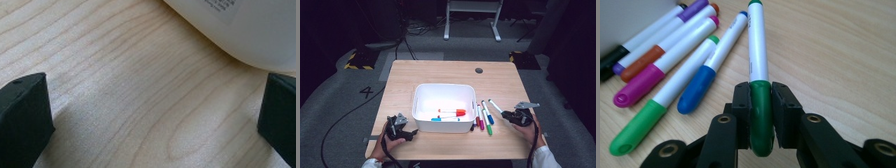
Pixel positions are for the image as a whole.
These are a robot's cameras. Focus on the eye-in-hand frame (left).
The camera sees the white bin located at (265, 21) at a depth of 0.09 metres.
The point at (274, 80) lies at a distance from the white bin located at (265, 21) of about 0.02 metres.
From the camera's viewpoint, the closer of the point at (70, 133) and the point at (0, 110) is the point at (0, 110).
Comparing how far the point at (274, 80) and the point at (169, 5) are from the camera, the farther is the point at (169, 5).
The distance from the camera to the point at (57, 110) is 0.11 metres.
